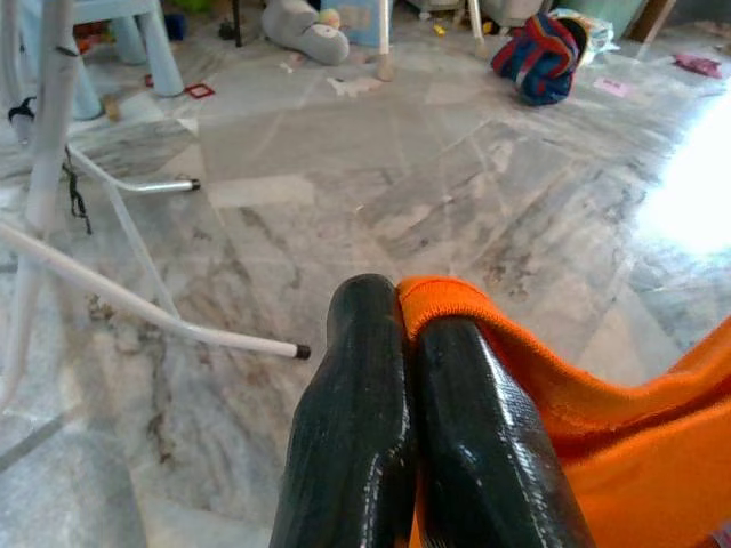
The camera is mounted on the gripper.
Q1. How far is the spot at pixel (183,107) from the spot at pixel (203,239) (mm)?
A1. 560

Q2. How far does the camera sit from the spot at pixel (483,305) (mm)?
A2. 77

Q3. The spot at pixel (67,512) closer than the spot at pixel (183,107)? Reply YES or NO.
A3. YES

Q4. depth from camera for the spot at pixel (203,239)
Give it in mm.
A4. 1028

Q5. Let me know the depth of the spot at pixel (493,322). Give it in mm.
A5. 77

Q6. Can you tell if the spot at pixel (275,472) is more than 1000 mm away from the camera? Reply YES or NO.
A6. NO

Q7. Can you tell how far the spot at pixel (8,346) is from the camera (mm)?
A7. 616

